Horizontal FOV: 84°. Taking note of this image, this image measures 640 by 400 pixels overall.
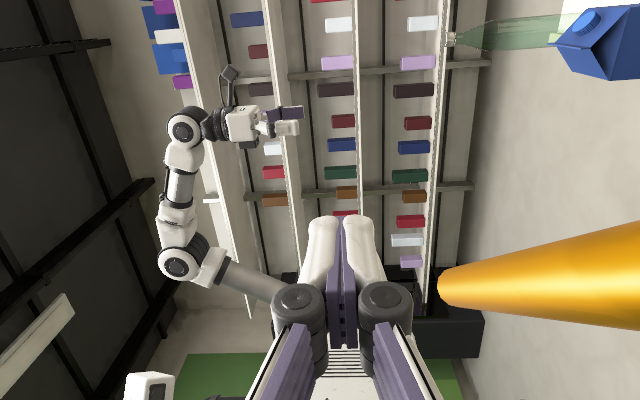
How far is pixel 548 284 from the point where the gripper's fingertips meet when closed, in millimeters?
85

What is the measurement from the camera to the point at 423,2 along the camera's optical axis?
9.863 feet

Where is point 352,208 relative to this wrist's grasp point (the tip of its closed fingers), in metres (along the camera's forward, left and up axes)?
(3.820, -0.351, -0.071)

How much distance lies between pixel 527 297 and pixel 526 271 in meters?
0.012

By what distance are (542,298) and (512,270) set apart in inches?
1.06

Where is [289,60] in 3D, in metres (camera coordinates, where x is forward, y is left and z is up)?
(3.267, 0.279, 1.274)

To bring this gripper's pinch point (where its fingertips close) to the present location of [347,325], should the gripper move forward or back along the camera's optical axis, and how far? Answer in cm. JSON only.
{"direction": "back", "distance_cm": 2.6}

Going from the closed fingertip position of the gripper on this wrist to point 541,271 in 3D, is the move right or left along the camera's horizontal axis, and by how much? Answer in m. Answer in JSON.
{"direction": "right", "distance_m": 0.084}

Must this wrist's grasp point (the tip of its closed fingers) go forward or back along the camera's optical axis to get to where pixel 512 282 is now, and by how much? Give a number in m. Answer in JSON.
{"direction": "forward", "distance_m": 0.040}

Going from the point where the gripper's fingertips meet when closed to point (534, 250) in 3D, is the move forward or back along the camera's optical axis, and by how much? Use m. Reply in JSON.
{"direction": "forward", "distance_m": 0.033}

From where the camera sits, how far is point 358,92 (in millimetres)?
2740

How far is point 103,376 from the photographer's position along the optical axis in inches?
151.35

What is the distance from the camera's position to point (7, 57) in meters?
2.591

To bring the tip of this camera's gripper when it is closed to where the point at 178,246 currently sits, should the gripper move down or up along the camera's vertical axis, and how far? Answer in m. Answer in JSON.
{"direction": "down", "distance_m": 0.079}

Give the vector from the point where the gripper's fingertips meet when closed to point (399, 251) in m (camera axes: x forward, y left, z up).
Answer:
(4.058, -0.924, -0.581)

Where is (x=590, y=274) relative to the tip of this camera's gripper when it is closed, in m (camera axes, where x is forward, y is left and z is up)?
(-0.016, -0.081, -0.002)

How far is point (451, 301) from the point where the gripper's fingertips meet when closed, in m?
0.208

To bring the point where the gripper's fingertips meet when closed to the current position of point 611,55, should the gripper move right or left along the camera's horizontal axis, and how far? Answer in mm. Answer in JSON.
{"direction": "right", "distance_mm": 380}

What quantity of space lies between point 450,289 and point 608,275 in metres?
0.185

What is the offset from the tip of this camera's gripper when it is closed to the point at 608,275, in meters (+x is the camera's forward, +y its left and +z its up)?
(-0.025, -0.080, 0.000)
